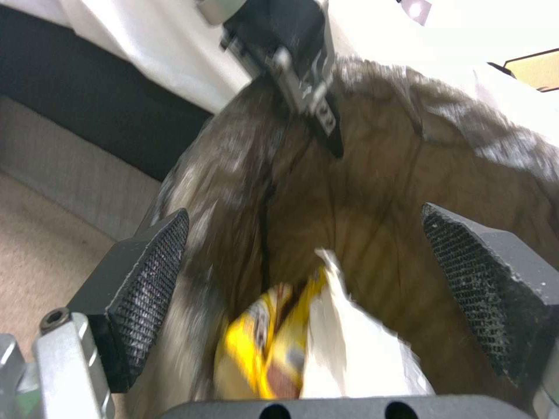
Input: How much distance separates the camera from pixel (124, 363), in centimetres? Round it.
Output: 8 cm
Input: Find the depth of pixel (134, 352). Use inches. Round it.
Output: 3 in
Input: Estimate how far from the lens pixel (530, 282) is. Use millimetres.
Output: 74 mm
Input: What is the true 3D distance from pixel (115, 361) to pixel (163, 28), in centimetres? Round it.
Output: 30 cm
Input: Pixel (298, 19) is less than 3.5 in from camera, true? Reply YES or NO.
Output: NO
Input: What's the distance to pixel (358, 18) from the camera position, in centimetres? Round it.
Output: 42 cm
